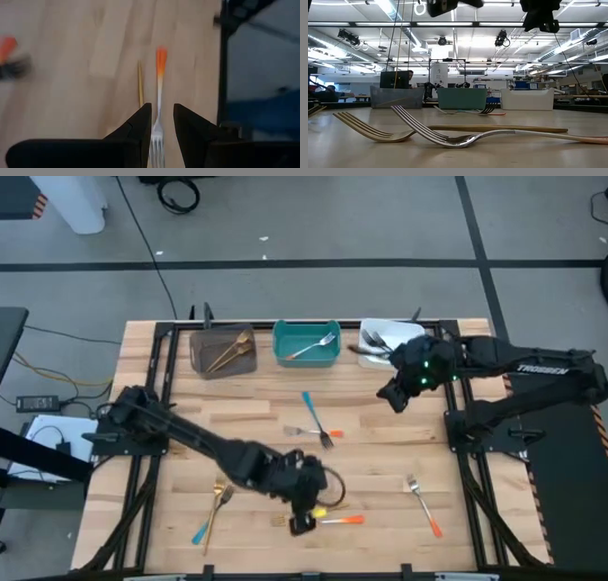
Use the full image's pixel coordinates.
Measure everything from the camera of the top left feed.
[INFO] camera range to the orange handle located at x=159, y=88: 28.0 cm
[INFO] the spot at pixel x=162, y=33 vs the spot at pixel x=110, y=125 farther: the spot at pixel x=162, y=33
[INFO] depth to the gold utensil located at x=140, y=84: 27.1 cm
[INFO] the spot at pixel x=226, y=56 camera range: 33.9 cm
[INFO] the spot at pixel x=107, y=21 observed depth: 27.7 cm
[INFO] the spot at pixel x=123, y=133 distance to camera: 6.3 cm
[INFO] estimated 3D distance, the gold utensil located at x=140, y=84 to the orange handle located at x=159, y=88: 3.7 cm
